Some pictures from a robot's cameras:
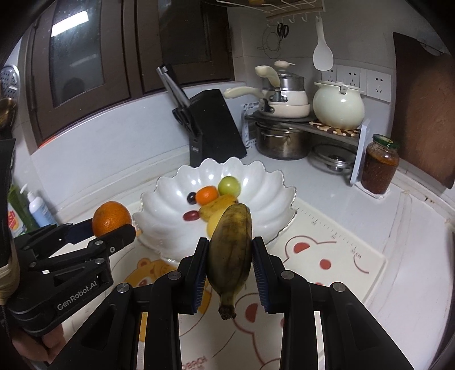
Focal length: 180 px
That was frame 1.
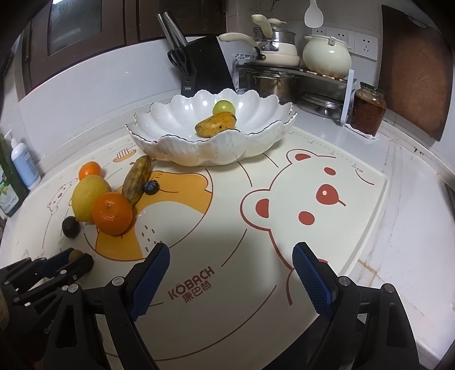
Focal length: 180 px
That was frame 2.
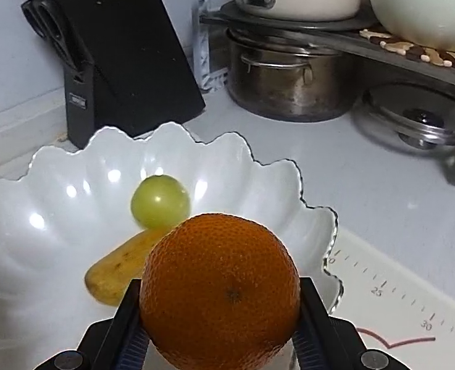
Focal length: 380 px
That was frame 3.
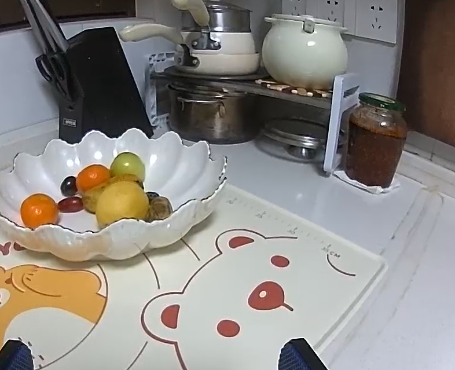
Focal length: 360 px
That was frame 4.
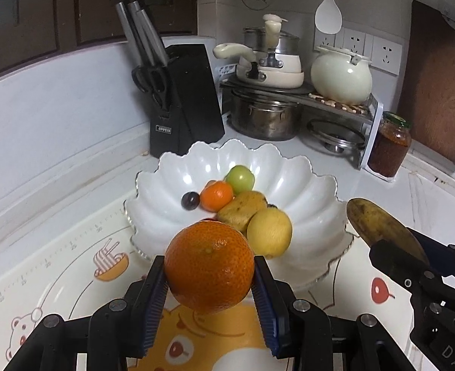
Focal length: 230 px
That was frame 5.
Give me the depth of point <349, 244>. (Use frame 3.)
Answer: Maybe 0.318 m.
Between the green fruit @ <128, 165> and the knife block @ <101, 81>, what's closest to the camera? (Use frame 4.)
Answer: The green fruit is the nearer one.
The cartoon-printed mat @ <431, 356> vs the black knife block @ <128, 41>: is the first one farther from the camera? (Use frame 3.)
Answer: Nope
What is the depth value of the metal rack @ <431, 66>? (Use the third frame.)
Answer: Depth: 0.334 m.
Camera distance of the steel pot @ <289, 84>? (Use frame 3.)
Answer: It's roughly 0.465 m from the lens.
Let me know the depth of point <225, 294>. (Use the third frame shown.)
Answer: Somewhere near 0.092 m.
